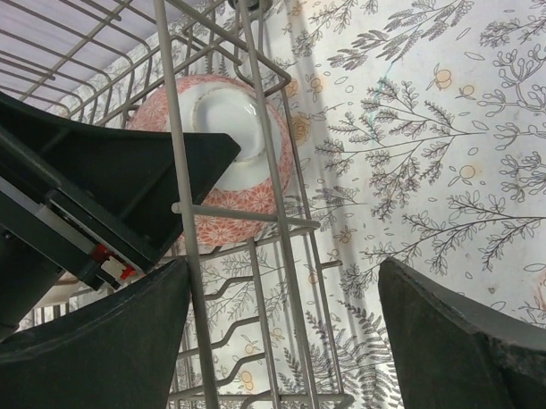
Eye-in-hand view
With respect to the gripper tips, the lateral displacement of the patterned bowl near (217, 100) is 1.5 inches to the left.
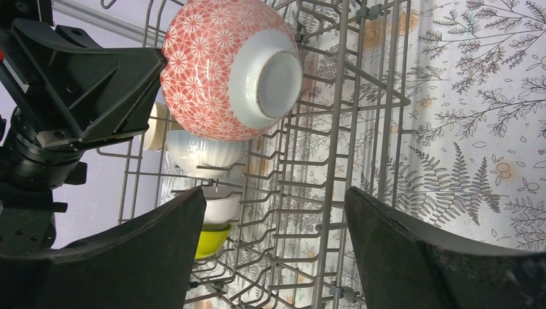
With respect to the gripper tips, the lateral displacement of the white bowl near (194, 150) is 4.4 inches to the left.
